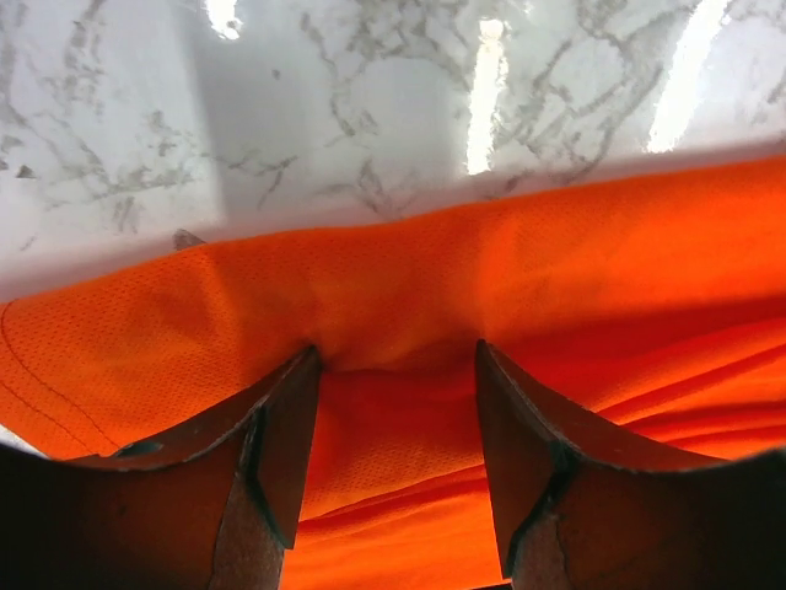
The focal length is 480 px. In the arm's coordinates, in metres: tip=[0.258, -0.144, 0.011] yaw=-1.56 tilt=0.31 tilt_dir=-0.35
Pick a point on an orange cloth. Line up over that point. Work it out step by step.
Orange cloth: at (634, 294)
Where the gripper would land: (394, 356)
Error right in the image: about 0.073 m
Error up in the image: about 0.018 m
Image right, in the arm's axes = (cos(yaw), sin(yaw)) = (cos(-1.56), sin(-1.56)) = (0.011, -1.000)
Image up, in the arm's axes = (-sin(yaw), cos(yaw)) = (1.000, 0.011)
Move = error right * image right + error up * image up = 0.073 * (0.011, -1.000) + 0.018 * (1.000, 0.011) = (0.019, -0.073) m
New position = tip + move = (0.258, -0.144) + (0.019, -0.073) = (0.277, -0.217) m
Distance to move = sqrt(0.019^2 + (-0.073)^2) = 0.075 m
Already lined up (within 0.02 m)? 0.075 >= 0.02, so no
